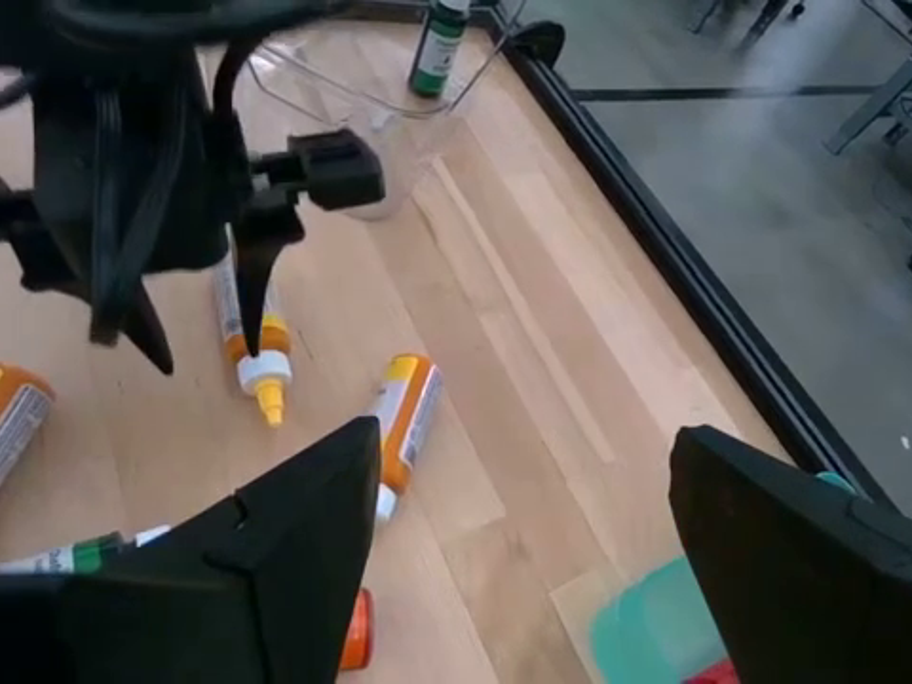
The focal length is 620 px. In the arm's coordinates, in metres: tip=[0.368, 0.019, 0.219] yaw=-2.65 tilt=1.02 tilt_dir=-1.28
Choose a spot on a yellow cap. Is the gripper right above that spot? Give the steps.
Yellow cap: pixel (270, 390)
Spot straight below the gripper: (340, 658)
Offset right in the image ≈ -0.056 m
Offset up in the image ≈ 0.124 m
Image right, in the arm's axes = (cos(yaw), sin(yaw)) = (cos(-2.65), sin(-2.65)) = (-0.882, -0.472)
Image up, in the arm's axes = (-sin(yaw), cos(yaw)) = (0.472, -0.882)
Move = offset right * image right + offset up * image up = -0.056 * (-0.882, -0.472) + 0.124 * (0.472, -0.882) = (0.108, -0.083) m
Goal = tip + move = (0.368, 0.019) + (0.108, -0.083) = (0.476, -0.064) m
Length of the move = sqrt(0.108^2 + (-0.083)^2) = 0.136 m
Lined up (within 0.02 m)? 0.136 >= 0.02, so no
